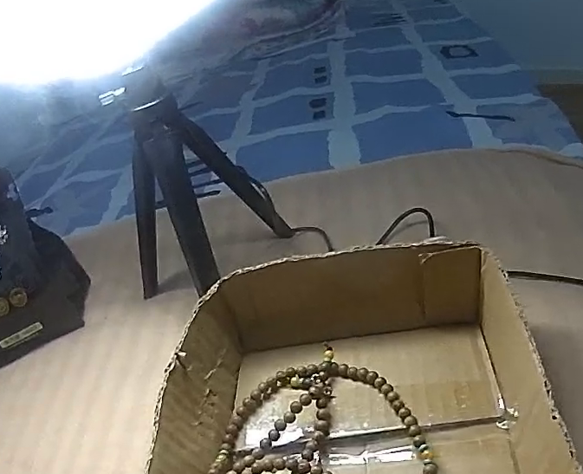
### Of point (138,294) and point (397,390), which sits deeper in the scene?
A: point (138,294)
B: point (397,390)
A

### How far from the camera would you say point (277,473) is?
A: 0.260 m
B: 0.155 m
A

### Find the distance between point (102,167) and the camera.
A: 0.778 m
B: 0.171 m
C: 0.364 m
A

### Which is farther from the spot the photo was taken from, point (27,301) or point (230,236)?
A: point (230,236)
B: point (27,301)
A

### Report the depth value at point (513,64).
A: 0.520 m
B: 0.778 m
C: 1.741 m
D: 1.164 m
B

